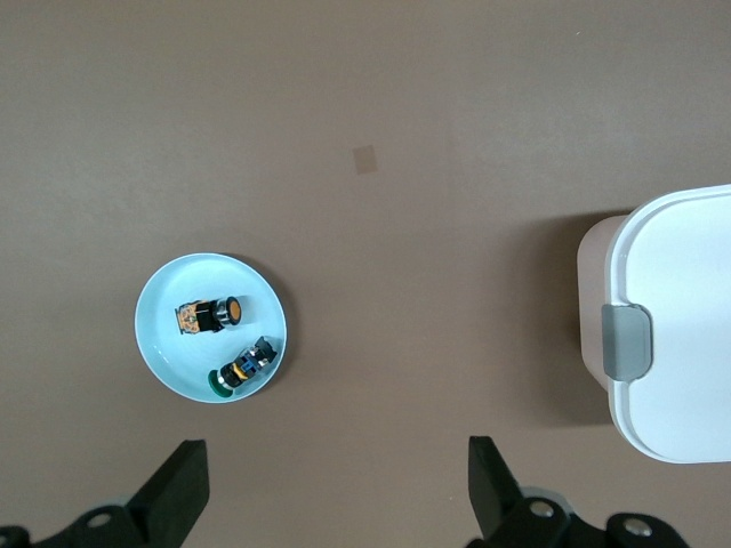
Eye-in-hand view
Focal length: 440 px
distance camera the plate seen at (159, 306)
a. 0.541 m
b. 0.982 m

a

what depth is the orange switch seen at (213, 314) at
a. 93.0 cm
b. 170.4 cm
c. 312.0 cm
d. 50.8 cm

d

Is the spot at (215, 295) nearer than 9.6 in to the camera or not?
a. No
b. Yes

a

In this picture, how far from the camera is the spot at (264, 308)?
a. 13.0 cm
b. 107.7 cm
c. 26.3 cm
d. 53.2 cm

d

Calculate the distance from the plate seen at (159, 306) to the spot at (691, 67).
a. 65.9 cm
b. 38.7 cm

a

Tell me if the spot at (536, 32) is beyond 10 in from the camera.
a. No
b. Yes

b

